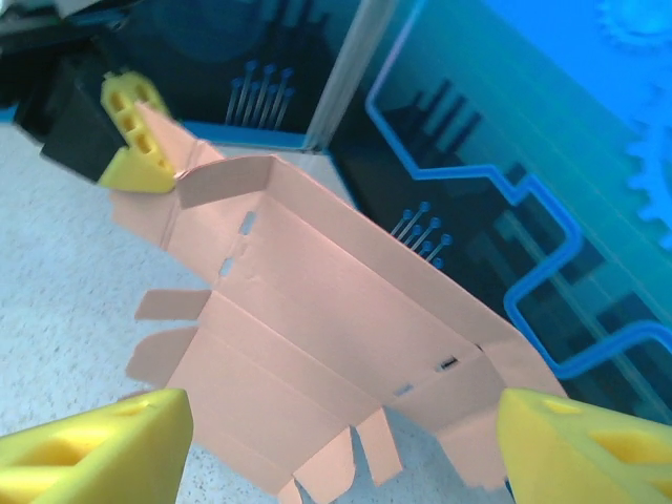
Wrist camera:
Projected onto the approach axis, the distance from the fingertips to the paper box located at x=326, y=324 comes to 15.4 centimeters.
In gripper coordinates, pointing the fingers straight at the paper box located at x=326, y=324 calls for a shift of 1.0 centimeters to the left and 8.7 centimeters down.
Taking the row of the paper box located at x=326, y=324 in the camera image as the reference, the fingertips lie below it.
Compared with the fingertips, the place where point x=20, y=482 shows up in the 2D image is lower.
